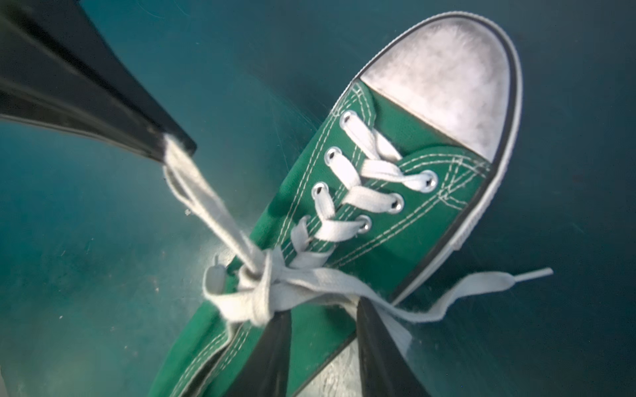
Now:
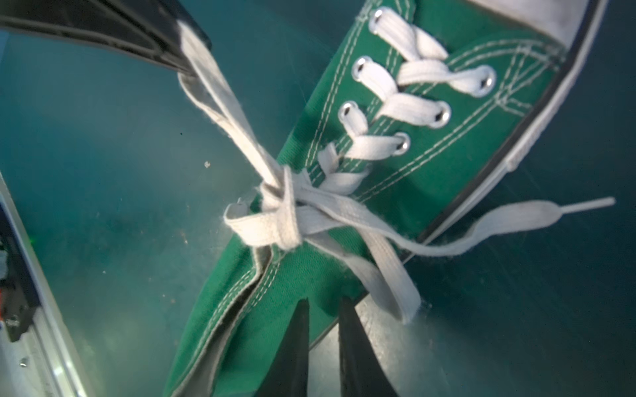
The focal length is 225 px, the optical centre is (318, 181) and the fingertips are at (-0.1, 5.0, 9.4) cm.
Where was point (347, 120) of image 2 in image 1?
[318, 201]
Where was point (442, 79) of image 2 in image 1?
[394, 180]
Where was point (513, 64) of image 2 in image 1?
[450, 170]
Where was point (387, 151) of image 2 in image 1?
[351, 232]
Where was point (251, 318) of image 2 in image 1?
[218, 382]
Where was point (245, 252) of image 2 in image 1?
[217, 316]
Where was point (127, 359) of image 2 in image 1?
out of view
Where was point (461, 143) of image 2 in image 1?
[412, 228]
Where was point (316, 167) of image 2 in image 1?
[289, 245]
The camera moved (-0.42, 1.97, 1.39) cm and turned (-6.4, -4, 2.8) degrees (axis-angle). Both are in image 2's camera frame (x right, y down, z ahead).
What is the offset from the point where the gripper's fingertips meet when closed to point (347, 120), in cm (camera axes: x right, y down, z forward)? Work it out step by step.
Match in image 1: (318, 201)
Lens distortion: small, but non-square pixels can throw off triangulation
Depth by eye ≈ 9.1 cm
Right of the camera ≈ 1.1 cm
Down from the camera ≈ -2.3 cm
From the fingertips = (right, down, depth) - fingertips = (1.1, -2.3, 9.1) - (-0.1, 5.0, 9.4) = (1.2, -7.3, -0.3) cm
Between the fingers? no
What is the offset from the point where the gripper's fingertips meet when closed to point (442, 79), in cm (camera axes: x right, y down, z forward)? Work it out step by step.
Match in image 1: (394, 180)
Lens distortion: small, but non-square pixels can throw off triangulation
Depth by eye ≈ 7.7 cm
Right of the camera ≈ 4.2 cm
Down from the camera ≈ -3.2 cm
From the fingertips = (right, down, depth) - fingertips = (4.2, -3.2, 7.7) - (-0.1, 5.0, 9.4) = (4.3, -8.2, -1.7) cm
Between the fingers? no
